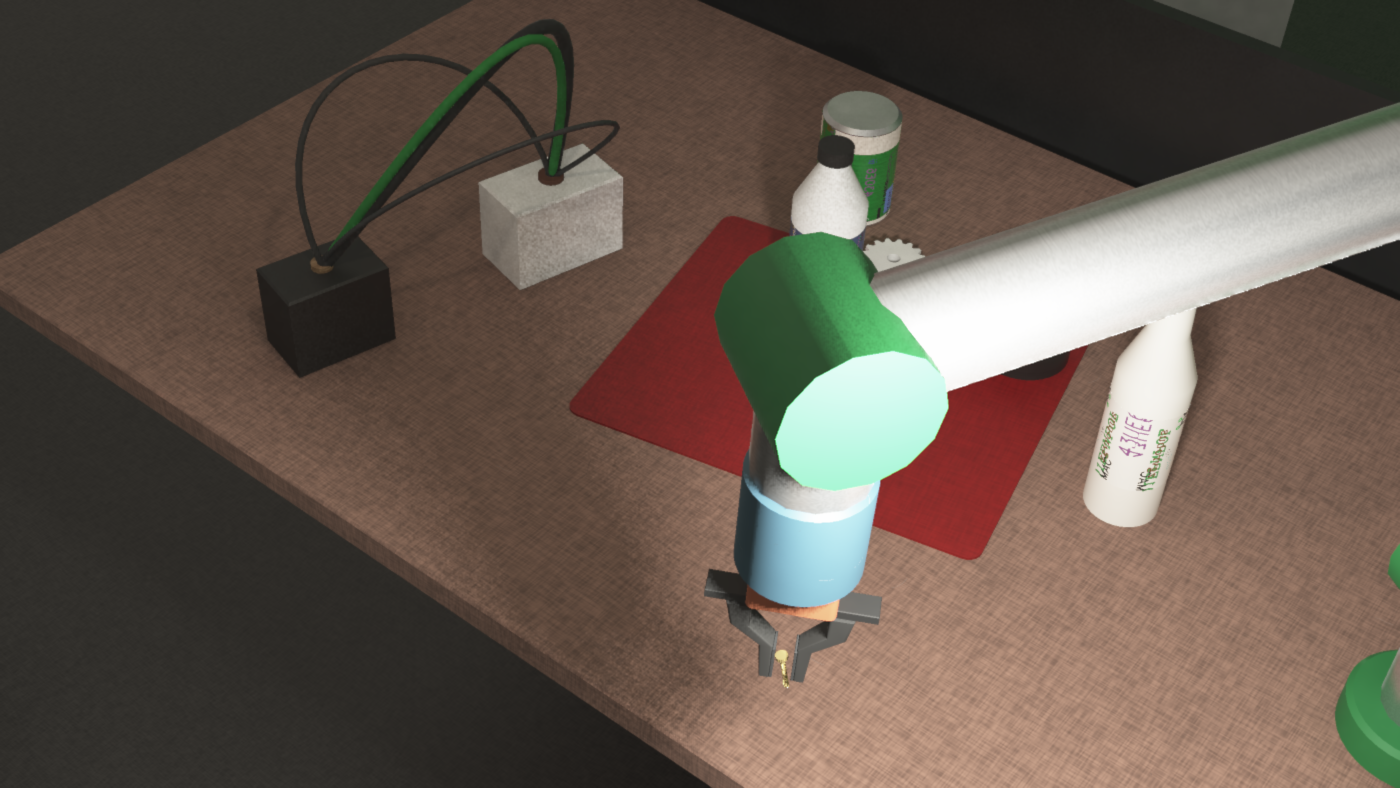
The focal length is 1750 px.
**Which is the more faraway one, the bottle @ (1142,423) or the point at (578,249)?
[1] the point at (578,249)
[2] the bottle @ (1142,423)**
1

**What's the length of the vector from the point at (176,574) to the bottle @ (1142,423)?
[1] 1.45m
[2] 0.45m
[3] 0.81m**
1

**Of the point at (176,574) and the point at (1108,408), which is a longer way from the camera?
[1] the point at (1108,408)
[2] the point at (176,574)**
2

